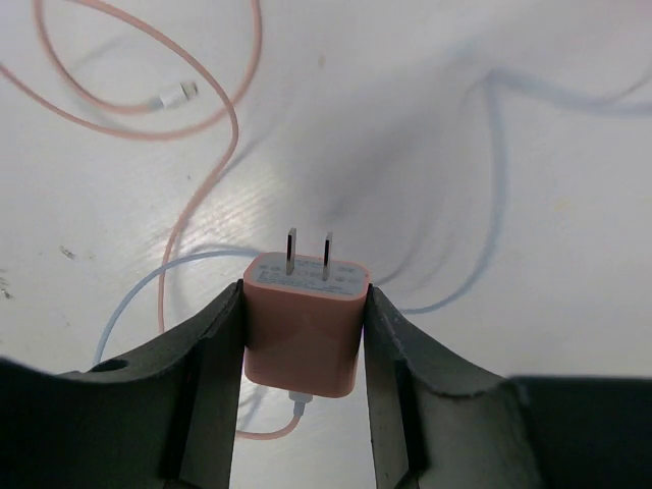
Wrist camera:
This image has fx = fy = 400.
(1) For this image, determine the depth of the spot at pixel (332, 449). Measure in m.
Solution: 0.282 m
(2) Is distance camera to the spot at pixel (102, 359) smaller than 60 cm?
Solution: yes
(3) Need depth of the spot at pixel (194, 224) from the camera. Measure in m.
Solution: 0.250 m
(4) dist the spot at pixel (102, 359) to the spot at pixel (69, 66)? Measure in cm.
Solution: 18.1 cm
